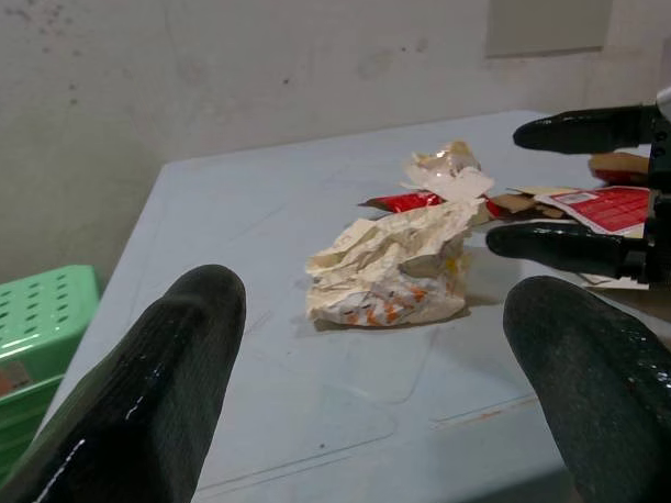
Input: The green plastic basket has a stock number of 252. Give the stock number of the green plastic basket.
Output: 252
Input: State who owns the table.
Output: The photo can't show who owns the table.
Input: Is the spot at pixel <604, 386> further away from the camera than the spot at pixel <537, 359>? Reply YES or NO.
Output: NO
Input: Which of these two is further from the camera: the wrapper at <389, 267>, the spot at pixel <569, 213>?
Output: the spot at pixel <569, 213>
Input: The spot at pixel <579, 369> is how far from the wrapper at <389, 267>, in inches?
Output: 9 inches
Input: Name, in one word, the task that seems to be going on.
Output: cleaning
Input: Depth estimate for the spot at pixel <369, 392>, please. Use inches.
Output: 9 inches
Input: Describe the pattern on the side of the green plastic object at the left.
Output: rows of small holes
